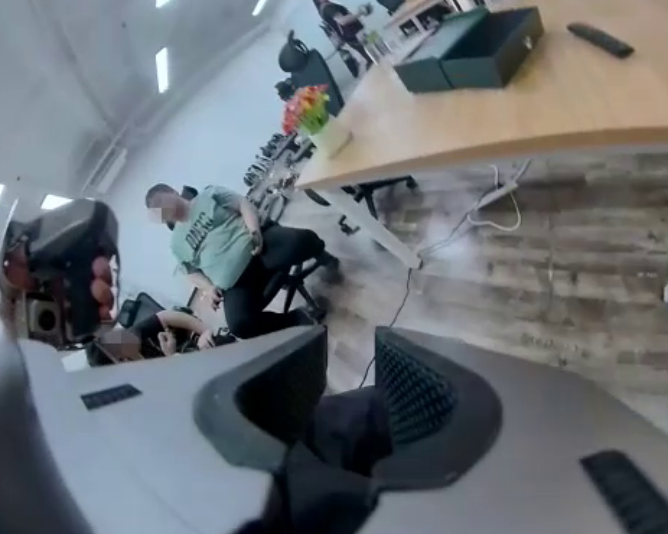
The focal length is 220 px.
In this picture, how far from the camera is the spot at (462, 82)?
0.9 feet
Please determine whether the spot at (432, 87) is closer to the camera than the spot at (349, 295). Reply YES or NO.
YES
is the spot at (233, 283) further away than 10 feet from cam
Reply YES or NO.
NO
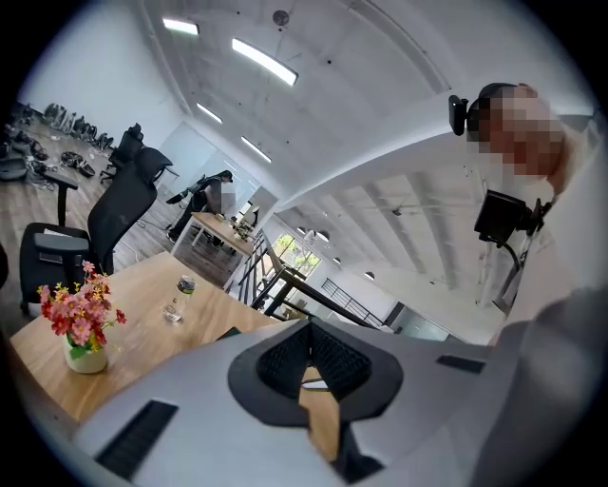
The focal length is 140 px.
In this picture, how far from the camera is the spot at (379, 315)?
18.3 feet
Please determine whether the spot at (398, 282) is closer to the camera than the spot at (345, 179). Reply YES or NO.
NO
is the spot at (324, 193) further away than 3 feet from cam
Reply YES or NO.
YES
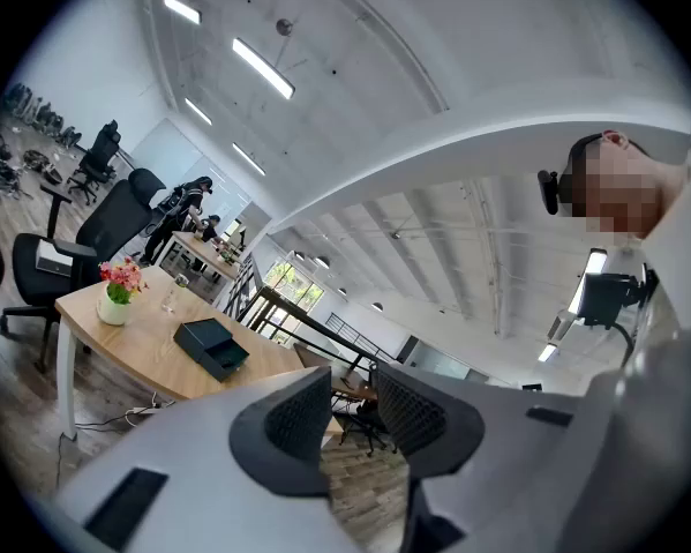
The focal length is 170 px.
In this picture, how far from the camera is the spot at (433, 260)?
13.2 feet
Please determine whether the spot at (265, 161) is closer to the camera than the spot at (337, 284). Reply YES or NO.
YES
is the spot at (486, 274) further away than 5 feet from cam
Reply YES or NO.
YES
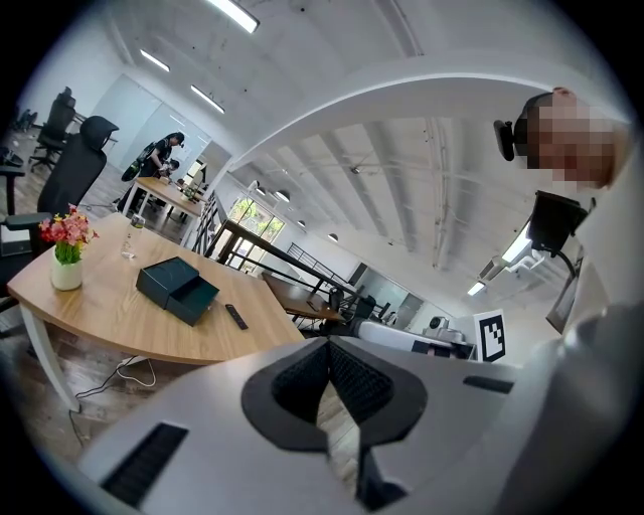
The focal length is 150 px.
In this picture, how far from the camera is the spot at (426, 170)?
7.1 feet
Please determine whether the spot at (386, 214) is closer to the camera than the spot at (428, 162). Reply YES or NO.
NO
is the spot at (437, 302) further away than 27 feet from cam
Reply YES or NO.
NO
